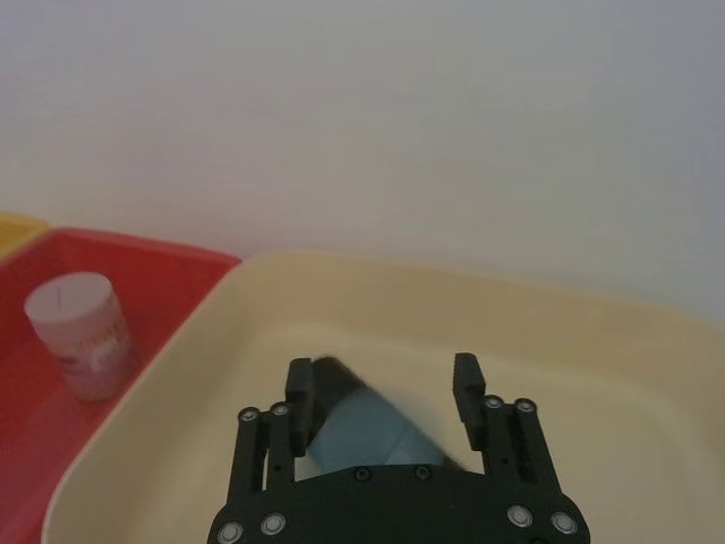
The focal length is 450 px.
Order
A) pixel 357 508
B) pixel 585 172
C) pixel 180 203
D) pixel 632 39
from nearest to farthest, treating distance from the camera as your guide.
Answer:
pixel 357 508 < pixel 632 39 < pixel 585 172 < pixel 180 203

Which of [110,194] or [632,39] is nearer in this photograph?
[632,39]

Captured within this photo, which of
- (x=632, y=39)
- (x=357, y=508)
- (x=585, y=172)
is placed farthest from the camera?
(x=585, y=172)

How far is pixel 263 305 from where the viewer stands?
34.6 cm

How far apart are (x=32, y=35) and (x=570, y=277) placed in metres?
0.489

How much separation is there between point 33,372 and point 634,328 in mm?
447

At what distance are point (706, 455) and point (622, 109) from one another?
0.245 metres

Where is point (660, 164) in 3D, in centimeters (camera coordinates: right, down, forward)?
(20.5, -7.4, 30.6)

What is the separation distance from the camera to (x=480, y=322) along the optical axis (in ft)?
1.125

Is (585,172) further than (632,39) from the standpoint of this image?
Yes

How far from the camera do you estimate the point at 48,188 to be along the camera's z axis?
44.8 centimetres

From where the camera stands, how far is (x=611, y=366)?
1.100ft

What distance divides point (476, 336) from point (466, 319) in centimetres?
1.7

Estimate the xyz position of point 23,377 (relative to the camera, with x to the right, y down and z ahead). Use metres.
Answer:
(-0.255, 0.079, 0.329)

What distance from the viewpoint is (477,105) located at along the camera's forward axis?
0.306 metres

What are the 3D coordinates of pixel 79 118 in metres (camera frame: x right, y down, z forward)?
(-0.255, -0.137, 0.394)

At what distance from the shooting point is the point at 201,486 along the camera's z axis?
272mm

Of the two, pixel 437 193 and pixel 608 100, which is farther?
pixel 437 193

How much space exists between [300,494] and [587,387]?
305mm

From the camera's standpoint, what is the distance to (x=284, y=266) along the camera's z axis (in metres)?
0.343

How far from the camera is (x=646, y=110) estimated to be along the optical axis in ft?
0.939

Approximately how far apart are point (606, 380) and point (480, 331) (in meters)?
0.103

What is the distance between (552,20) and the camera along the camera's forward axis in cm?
26.6
